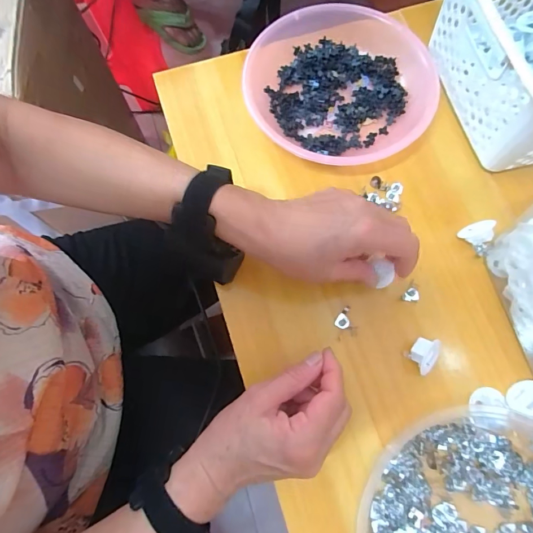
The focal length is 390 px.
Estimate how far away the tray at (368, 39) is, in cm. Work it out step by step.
Edges: (241, 85), (440, 85)
Actual span ≈ 21.0 cm
Span in the image = 440 − 241 = 199 px
Depth = focal length × actual span / span in the image = 390 × 21.0 / 199 = 41.2 cm
